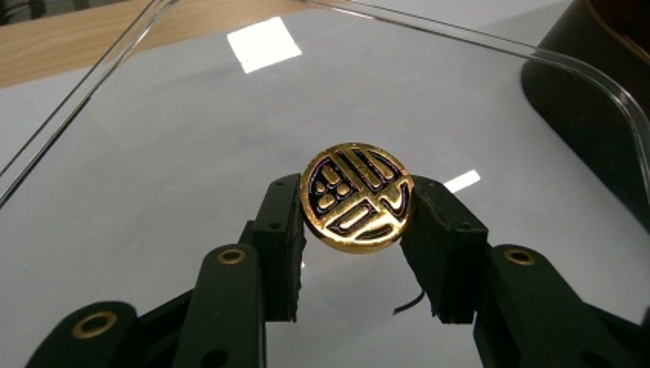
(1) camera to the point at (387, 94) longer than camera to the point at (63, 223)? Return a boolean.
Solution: true
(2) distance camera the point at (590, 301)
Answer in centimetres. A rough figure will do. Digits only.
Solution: 17
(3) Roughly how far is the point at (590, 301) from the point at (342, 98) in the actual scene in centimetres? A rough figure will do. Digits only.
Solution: 18
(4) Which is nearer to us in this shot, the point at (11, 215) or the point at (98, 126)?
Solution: point at (11, 215)
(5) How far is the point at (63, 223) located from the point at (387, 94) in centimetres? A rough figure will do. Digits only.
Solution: 20
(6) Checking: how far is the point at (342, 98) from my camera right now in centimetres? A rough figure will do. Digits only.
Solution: 22
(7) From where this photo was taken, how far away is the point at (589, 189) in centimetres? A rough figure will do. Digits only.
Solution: 20
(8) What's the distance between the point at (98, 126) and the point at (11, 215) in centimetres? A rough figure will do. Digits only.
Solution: 6
